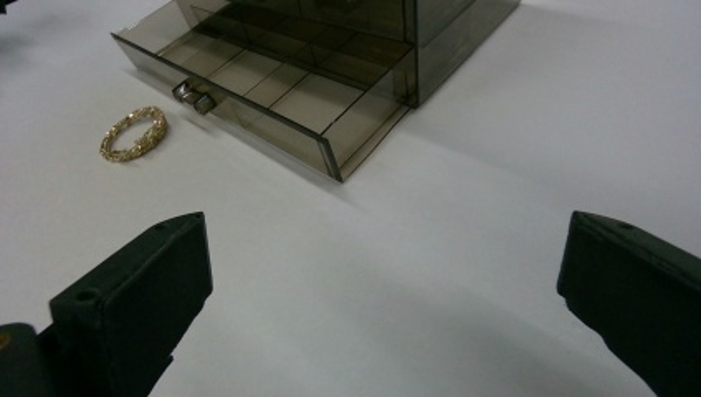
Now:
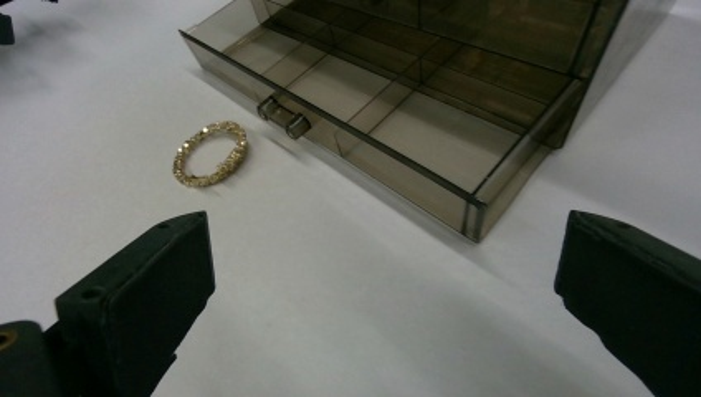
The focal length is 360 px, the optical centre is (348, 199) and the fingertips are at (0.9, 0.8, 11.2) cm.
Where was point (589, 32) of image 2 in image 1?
[405, 4]
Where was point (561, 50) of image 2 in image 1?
[397, 23]
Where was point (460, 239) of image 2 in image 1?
[329, 180]
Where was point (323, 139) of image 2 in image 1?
[229, 115]
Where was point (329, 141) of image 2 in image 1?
[232, 115]
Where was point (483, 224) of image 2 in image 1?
[343, 164]
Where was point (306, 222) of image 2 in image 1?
[208, 180]
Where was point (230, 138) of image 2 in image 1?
[153, 121]
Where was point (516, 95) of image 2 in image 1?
[380, 66]
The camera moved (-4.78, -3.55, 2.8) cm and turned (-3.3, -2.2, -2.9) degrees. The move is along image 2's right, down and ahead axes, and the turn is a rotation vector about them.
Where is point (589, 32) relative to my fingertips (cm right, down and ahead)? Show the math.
Match in image 1: (405, 4)
Lens distortion: small
Corrected for the turn = (405, 4) rotated by (3.3, 2.2, 2.9) degrees = (432, -22)
Disparity in x = 432 - 589 = -157 px
Pixels from centre = 432 - 348 = 84 px
Depth = (focal length × move right - pixels from centre × move ahead) / disparity = (360 × (-4.78) - 84 × 2.8) / (-157) = (-1720.8 - 235.2) / (-157) = -1956 / (-157) = 12.5 cm
Right of the camera = (x - centre x) × depth / focal length = (589 - 348) × 12.5 / 360 = 8.4 cm
Down from the camera = (y - centre y) × depth / focal length = (32 - 199) × 12.5 / 360 = -5.8 cm
Offset = (right, down, depth) - fingertips = (8.4, -5.8, 12.5) - (0.9, 0.8, 11.2) = (7.5, -6.6, 1.3) cm
Between the fingers? no
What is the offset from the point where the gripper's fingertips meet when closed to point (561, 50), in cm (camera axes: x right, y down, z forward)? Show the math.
Match in image 1: (397, 23)
Lens distortion: small
Corrected for the turn = (397, 23) rotated by (3.3, 2.2, 2.9) degrees = (423, -2)
Disparity in x = 423 - 561 = -138 px
Pixels from centre = 423 - 348 = 75 px
Depth = (focal length × move right - pixels from centre × move ahead) / disparity = (360 × (-4.78) - 75 × 2.8) / (-138) = (-1720.8 - 210) / (-138) = -1930.8 / (-138) = 14.0 cm
Right of the camera ≈ 8.4 cm
Down from the camera ≈ -5.9 cm
Offset = (right, down, depth) - fingertips = (8.4, -5.9, 14.0) - (0.9, 0.8, 11.2) = (7.5, -6.7, 2.8) cm
Between the fingers? no
